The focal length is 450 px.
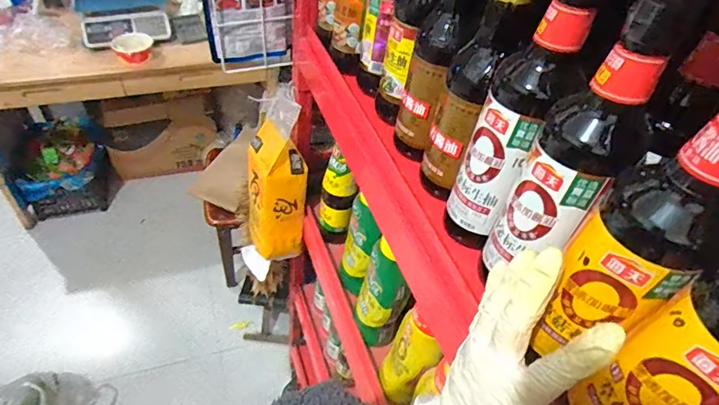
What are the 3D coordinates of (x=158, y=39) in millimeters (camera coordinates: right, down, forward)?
(-789, -638, 1700)

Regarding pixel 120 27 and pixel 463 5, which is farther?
pixel 120 27

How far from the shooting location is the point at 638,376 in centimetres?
26.9

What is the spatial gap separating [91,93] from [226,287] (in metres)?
0.938

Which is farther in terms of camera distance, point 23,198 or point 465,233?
point 23,198

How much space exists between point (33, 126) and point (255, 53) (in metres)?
1.937

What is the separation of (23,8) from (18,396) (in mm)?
1435

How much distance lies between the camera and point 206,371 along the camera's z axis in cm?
166.7

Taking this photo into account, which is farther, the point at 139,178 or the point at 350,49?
the point at 139,178

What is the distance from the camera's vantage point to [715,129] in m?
0.229

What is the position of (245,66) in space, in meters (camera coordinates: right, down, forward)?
(-0.207, -0.244, 0.793)

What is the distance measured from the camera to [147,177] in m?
2.143

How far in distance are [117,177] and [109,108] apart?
0.339 metres

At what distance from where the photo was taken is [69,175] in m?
1.945

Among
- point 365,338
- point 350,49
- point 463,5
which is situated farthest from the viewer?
point 365,338

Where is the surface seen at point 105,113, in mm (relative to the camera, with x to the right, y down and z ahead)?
(-1189, -415, 1986)

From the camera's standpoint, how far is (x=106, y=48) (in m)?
1.681

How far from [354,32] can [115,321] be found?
1.700 m

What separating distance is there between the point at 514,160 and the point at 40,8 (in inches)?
80.63

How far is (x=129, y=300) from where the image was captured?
1.816m

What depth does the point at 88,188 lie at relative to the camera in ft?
6.570

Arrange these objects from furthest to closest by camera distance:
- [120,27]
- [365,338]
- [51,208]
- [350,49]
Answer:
[51,208]
[120,27]
[365,338]
[350,49]

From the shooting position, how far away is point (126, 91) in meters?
1.708
